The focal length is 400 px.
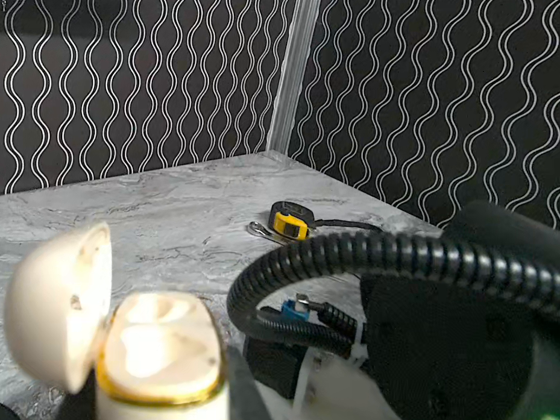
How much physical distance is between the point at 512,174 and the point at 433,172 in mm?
118

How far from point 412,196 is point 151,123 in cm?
52.3

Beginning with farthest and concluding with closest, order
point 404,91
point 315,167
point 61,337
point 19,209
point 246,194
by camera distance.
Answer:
point 315,167 → point 404,91 → point 246,194 → point 19,209 → point 61,337

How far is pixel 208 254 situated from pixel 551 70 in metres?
0.572

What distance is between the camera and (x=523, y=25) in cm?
71.4

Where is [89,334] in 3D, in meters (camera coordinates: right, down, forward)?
(-0.034, 0.021, 0.071)

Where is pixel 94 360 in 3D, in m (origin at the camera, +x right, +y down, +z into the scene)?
(-0.034, 0.026, 0.072)

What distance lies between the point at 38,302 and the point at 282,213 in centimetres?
56.7

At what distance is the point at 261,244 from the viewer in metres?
0.597

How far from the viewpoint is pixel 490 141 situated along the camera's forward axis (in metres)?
0.781

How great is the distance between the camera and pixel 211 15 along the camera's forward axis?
0.744m

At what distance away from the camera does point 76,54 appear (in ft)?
1.817

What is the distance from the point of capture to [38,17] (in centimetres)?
48.4

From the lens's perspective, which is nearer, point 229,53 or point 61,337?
point 61,337

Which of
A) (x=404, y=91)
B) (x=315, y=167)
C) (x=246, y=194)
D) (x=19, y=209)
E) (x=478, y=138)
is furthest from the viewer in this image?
(x=315, y=167)

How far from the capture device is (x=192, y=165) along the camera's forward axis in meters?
0.794

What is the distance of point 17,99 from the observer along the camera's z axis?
19.91 inches

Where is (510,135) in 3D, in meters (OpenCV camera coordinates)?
(0.351, -0.120, 0.761)

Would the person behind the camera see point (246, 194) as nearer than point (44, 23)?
No

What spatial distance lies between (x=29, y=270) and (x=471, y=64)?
0.827 m

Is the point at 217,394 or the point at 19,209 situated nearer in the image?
the point at 217,394

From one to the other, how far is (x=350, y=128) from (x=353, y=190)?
143 mm

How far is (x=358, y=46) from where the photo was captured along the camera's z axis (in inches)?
35.02
